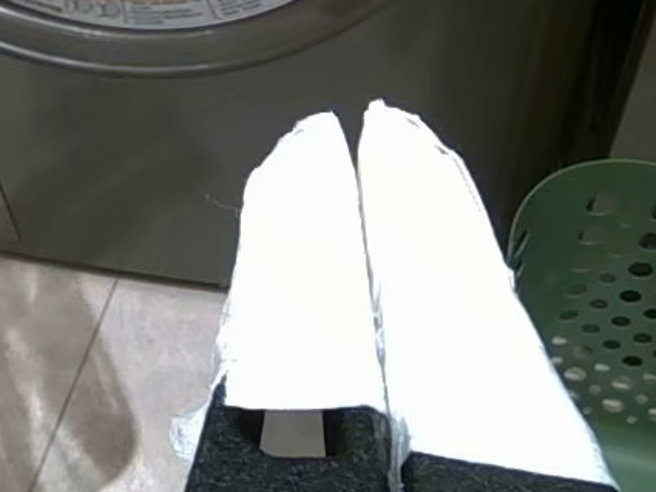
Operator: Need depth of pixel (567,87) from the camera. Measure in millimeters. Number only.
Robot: 723
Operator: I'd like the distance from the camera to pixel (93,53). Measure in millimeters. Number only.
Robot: 722
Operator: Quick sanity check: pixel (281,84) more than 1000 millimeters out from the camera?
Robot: no
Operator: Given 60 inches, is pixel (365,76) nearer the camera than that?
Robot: yes
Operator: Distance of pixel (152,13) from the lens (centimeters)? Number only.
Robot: 70.7
